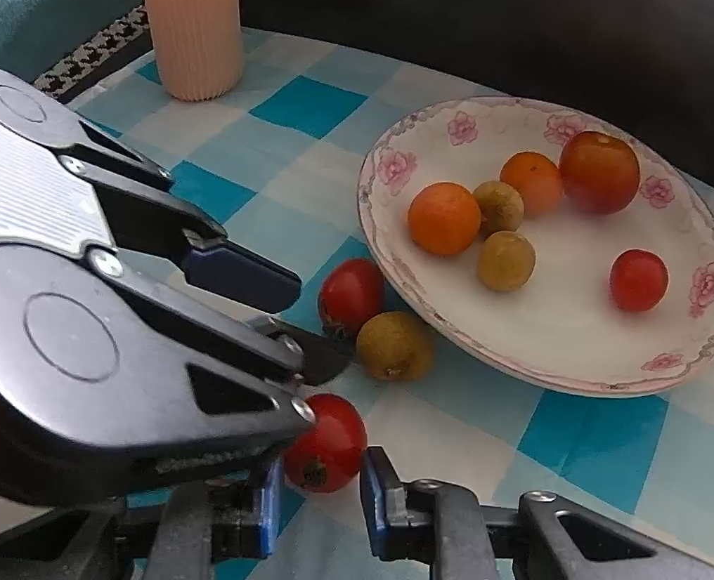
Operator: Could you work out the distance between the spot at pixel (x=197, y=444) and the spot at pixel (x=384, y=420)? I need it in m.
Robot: Approx. 0.119 m.
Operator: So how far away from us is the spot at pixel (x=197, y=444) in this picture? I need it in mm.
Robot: Approx. 80 mm.
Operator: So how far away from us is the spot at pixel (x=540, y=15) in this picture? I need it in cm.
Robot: Approx. 26.5 cm.
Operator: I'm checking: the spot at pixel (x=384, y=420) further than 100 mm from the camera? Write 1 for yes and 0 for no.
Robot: 1
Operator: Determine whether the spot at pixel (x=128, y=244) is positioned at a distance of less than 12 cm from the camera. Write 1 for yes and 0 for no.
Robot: 0
